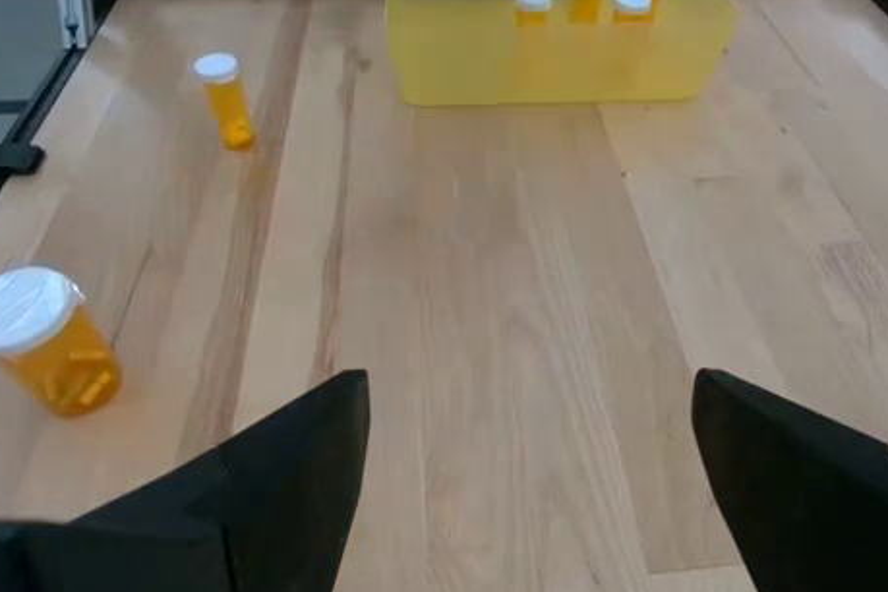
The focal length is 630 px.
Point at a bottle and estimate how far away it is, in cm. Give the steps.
Location: (219, 62)
Edges: (211, 54), (247, 146)
Apparent span = √((247 − 211)² + (146 − 54)²) = 99 px
Physical span ≈ 6.5 cm
Distance from the camera = focal length × physical span / apparent span = 630 × 6.5 / 99 = 41.4 cm
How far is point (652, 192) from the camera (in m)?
0.42
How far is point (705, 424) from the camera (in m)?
0.10
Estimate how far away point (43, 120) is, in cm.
46.4
